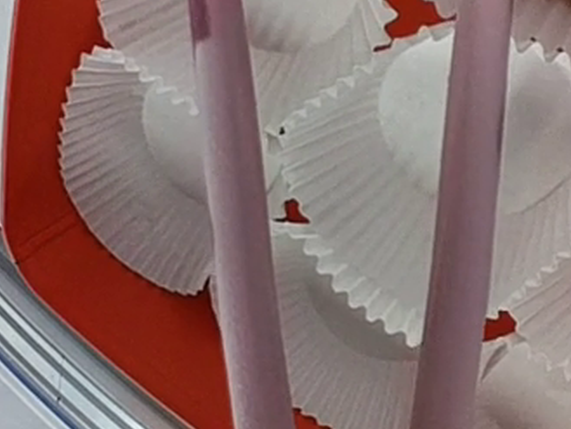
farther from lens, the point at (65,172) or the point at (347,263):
point at (65,172)
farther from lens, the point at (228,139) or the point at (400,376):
point at (400,376)
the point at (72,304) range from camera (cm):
16.0
